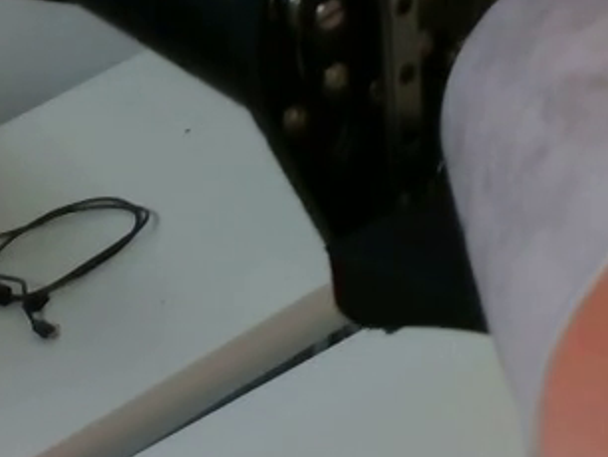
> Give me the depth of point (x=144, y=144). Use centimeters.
95.9 cm
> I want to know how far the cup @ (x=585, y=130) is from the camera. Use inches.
6.0 in
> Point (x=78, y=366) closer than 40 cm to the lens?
no
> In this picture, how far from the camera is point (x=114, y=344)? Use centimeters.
70.9 cm
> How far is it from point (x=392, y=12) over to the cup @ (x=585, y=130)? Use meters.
0.079 m
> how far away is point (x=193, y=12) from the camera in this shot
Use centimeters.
24.8 cm
